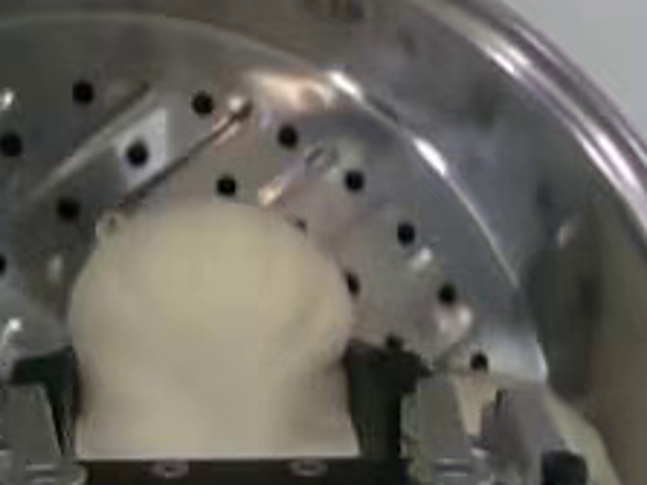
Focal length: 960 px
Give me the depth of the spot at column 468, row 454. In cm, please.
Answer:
It's roughly 16.9 cm from the lens.
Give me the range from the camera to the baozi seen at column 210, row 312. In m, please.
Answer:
It's about 0.219 m away.
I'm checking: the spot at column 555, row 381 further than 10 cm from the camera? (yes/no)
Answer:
yes
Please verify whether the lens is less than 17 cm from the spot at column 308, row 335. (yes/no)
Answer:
no
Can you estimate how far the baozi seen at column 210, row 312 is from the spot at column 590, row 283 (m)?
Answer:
Best guess: 0.110 m.
